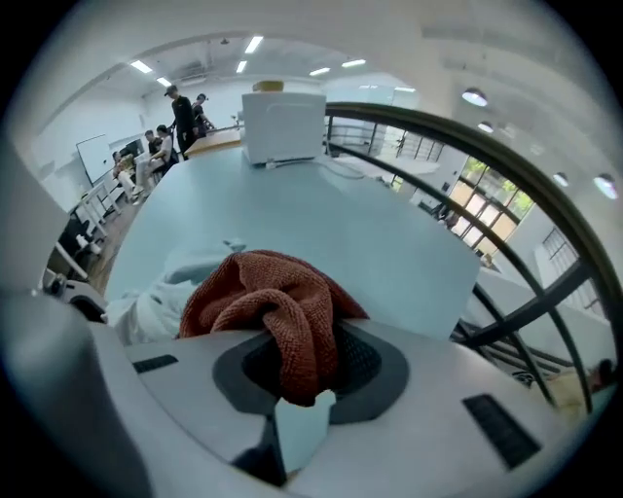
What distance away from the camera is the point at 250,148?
42.9cm

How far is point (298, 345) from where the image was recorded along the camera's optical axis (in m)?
0.069

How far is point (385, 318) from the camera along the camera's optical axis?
16.9cm

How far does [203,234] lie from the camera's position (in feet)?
0.822

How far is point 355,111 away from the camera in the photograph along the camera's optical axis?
502mm

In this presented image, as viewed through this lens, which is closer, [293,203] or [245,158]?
[293,203]

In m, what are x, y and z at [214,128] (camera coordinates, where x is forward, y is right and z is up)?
(2.693, -2.514, 2.891)

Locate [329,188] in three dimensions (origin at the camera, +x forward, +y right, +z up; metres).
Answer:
(0.405, 0.042, 0.160)

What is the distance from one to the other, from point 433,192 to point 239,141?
1431mm

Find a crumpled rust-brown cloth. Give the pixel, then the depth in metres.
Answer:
[269, 298], 0.084 metres

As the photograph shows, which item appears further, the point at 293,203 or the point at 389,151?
the point at 389,151

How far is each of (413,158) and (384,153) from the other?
4.527ft

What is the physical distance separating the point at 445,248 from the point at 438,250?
0.029 meters

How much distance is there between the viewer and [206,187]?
0.389 metres

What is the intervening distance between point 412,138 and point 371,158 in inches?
204.08

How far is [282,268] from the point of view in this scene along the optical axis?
0.097 meters

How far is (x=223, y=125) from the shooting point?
122.33 inches
